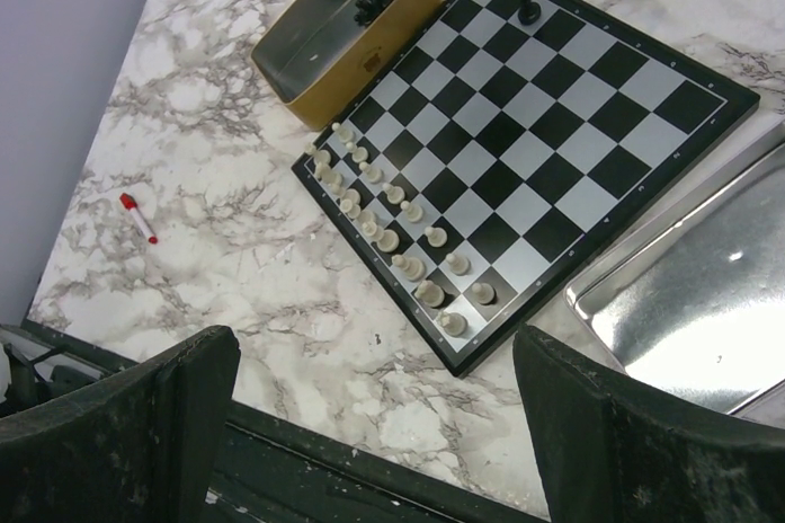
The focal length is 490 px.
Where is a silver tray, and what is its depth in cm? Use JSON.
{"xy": [716, 301], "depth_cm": 31.2}
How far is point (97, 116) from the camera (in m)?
0.801
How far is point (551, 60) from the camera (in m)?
0.399
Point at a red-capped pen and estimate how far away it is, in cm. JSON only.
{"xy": [126, 200], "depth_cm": 64.6}
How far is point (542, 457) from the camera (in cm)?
12.1
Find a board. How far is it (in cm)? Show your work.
Position in the image: (535, 124)
Endpoints: (370, 270), (632, 28)
Apparent size = sqrt((632 - 370)**2 + (270 - 28)**2) = 357 px
Real size ~ 28.2 cm
Depth = focal length * real size / apparent size = 490 * 28.2 / 357 = 38.7 cm
